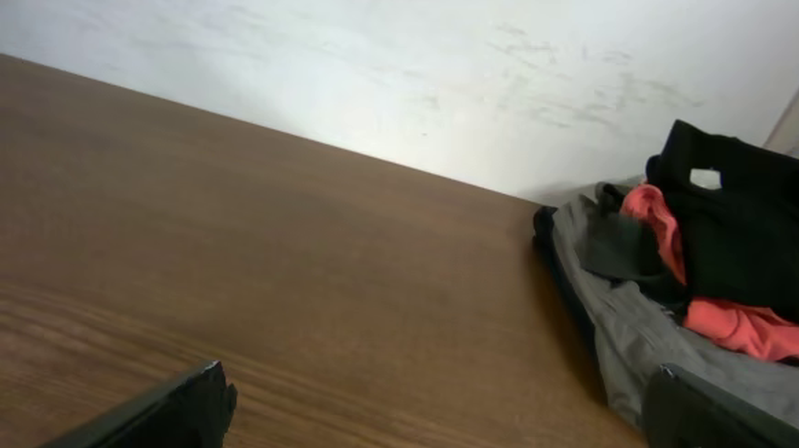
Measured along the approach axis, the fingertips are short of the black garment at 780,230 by 226 mm.
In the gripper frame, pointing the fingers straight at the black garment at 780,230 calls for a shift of 255 mm right and 71 mm down.
